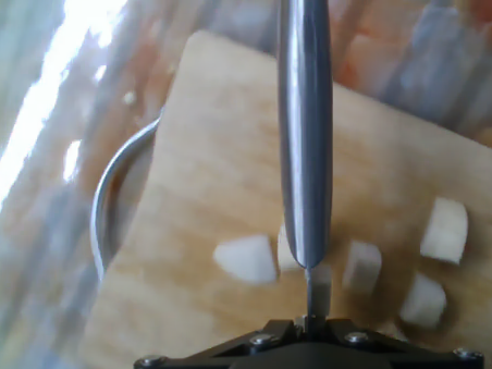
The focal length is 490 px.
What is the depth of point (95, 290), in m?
0.333
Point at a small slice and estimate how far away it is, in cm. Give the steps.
Pixel: (422, 308)
Edges: (416, 324), (434, 281)
Size in pixels = √((434 − 416)² + (324 − 281)²) = 47 px
Actual size ≈ 2.7 cm
Depth = focal length × actual size / size in pixels = 490 × 2.7 / 47 = 28.1 cm
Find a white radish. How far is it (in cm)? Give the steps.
Pixel: (244, 259)
Edges: (222, 267), (272, 256)
Size in pixels = √((272 − 222)² + (267 − 256)²) = 51 px
Actual size ≈ 3.2 cm
Depth = focal length × actual size / size in pixels = 490 × 3.2 / 51 = 30.7 cm
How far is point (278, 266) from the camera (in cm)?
30.0
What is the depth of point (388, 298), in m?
0.296
